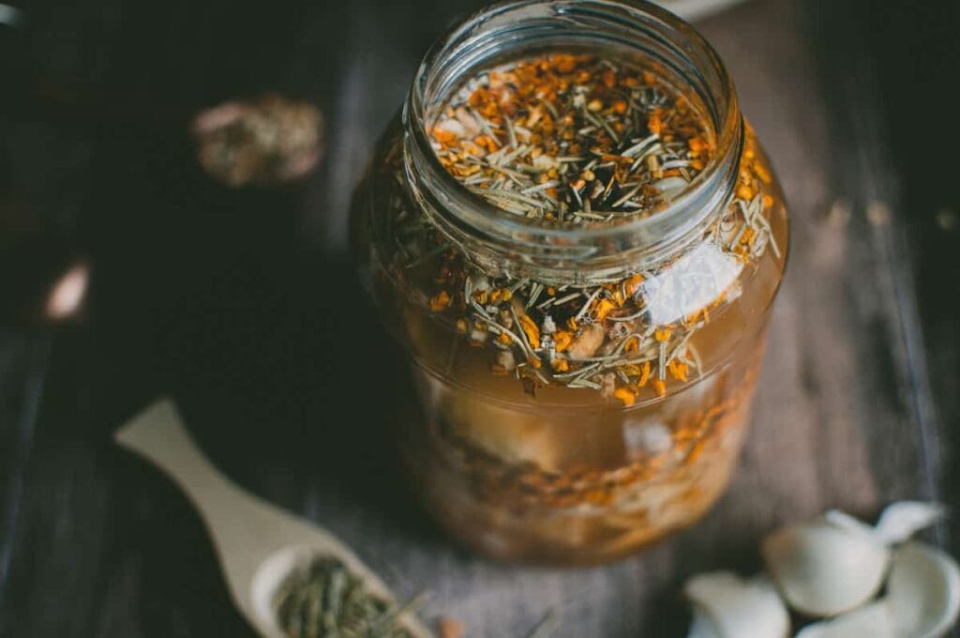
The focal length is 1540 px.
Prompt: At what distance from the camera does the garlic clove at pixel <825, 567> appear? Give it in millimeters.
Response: ~338 mm

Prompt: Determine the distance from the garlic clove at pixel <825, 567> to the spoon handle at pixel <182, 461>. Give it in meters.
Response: ~0.152 m

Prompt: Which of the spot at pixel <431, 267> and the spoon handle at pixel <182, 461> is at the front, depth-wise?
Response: the spot at pixel <431, 267>

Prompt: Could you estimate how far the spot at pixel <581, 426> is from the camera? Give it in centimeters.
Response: ~30.1 cm

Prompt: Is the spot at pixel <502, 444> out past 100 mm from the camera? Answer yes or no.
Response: yes

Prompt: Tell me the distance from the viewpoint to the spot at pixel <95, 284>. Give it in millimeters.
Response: ~399 mm

